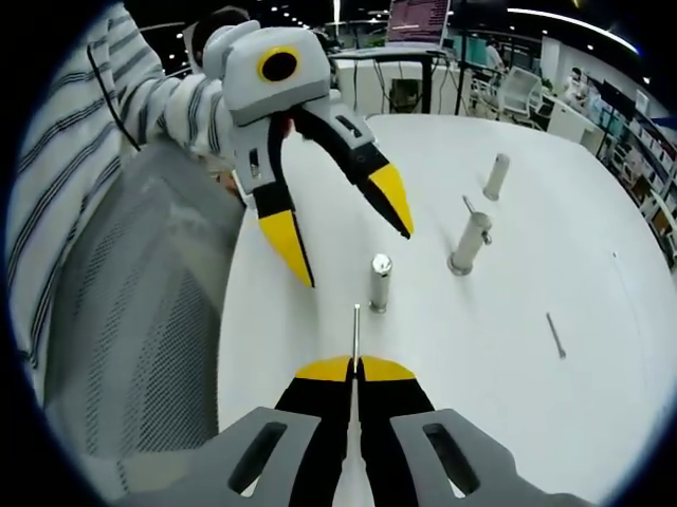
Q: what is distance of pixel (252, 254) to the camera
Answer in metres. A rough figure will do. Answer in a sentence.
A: The camera is separated from pixel (252, 254) by 0.24 metres.
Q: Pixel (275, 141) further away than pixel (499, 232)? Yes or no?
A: no
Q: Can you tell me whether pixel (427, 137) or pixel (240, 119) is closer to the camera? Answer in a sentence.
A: In the comparison between pixel (427, 137) and pixel (240, 119), the closer to the camera is pixel (240, 119).
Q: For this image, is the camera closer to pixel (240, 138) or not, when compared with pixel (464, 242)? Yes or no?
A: yes
